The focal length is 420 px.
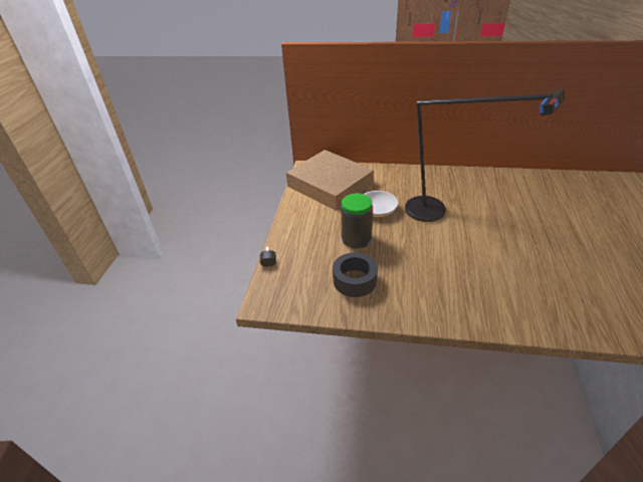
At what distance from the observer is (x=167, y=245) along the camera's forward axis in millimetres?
2516

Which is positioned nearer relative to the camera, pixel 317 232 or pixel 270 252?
pixel 270 252

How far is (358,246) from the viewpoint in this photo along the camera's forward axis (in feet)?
3.788

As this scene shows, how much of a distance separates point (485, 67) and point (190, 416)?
1663 millimetres

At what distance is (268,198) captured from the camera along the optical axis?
9.327 feet

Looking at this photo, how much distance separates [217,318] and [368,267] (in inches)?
48.50

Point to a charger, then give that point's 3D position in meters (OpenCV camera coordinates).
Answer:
(267, 258), at (-0.143, 0.047, 1.109)

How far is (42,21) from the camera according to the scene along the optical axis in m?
1.614

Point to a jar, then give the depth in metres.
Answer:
(357, 220), 1.095 metres

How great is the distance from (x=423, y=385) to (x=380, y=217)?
0.867 metres

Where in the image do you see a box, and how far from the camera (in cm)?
(330, 179), 134.0 cm

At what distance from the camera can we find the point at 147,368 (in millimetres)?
1876

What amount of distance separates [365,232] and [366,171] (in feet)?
1.039

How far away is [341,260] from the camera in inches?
41.95

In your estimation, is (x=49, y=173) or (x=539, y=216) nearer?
(x=539, y=216)

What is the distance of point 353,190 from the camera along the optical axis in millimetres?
1329

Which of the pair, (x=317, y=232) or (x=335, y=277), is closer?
(x=335, y=277)

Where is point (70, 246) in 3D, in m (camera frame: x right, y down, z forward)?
(-1.263, 0.028, 2.100)

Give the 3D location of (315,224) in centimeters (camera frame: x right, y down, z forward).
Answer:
(-1.7, -5.0, 125.9)

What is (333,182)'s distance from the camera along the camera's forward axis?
4.351 feet
